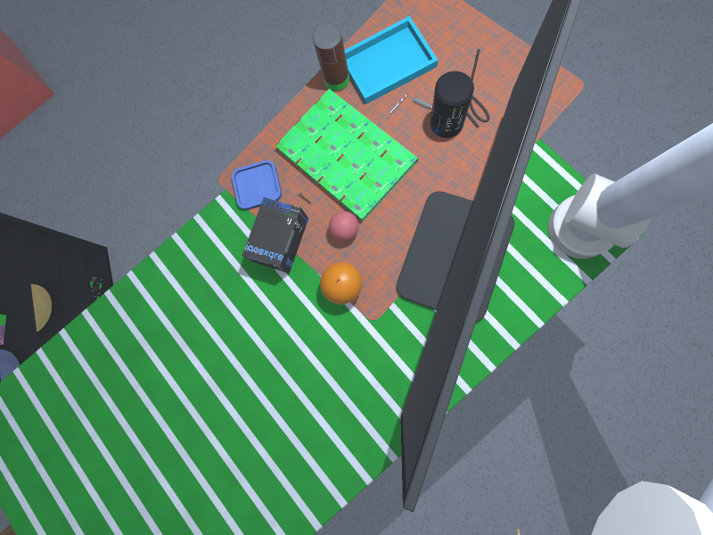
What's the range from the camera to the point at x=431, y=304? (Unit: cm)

75.6 cm

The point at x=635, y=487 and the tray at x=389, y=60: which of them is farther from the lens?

the tray at x=389, y=60

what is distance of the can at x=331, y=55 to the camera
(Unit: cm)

75.5 cm

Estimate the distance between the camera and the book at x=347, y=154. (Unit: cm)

81.6 cm

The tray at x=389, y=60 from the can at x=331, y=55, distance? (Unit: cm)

16.1 cm

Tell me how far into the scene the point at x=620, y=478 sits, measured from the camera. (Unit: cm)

140.3 cm

